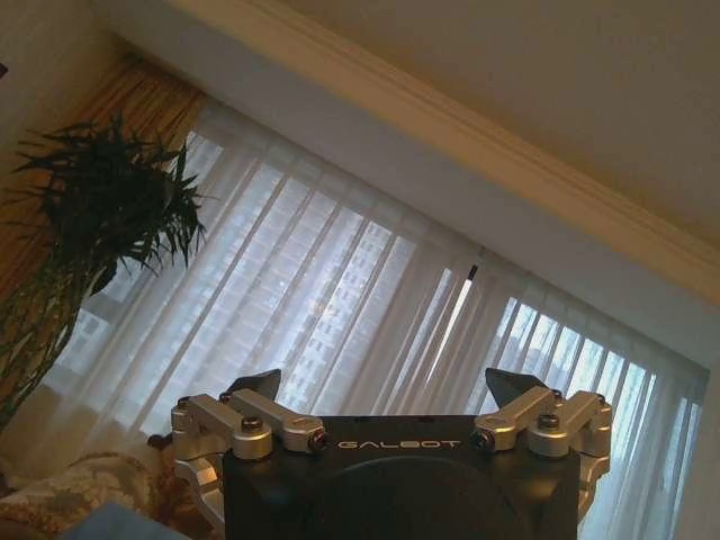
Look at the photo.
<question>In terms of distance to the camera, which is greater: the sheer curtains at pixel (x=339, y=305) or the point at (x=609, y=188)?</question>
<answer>The sheer curtains at pixel (x=339, y=305) is further away.</answer>
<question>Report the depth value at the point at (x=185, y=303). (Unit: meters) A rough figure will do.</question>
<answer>2.50 meters from the camera.</answer>
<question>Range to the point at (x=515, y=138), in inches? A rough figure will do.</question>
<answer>The point at (x=515, y=138) sits about 77 inches away.</answer>
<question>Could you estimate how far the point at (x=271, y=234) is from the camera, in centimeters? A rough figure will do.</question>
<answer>It's about 267 centimeters away.</answer>
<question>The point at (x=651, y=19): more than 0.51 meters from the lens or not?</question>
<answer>Yes</answer>
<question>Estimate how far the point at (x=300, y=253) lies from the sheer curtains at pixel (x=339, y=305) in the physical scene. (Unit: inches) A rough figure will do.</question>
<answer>Close to 15 inches.</answer>
